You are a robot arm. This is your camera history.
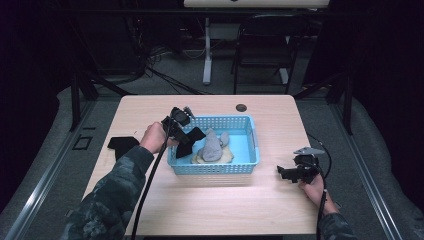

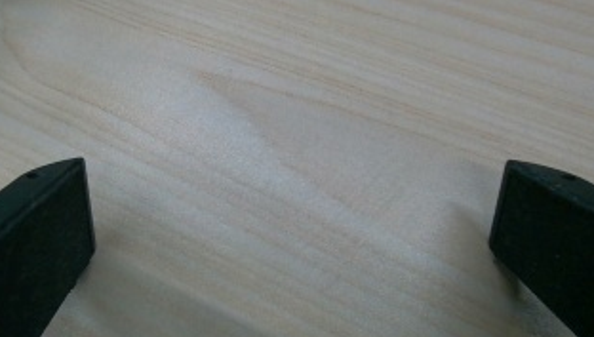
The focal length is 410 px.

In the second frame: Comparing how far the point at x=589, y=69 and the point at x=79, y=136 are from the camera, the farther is the point at x=589, y=69.
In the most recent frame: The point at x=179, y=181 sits 5.4 inches from the camera.
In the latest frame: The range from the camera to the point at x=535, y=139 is 5.9 inches.
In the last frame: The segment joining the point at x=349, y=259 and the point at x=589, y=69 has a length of 4.6 inches.
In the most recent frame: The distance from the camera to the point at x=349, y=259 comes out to 5.1 inches.
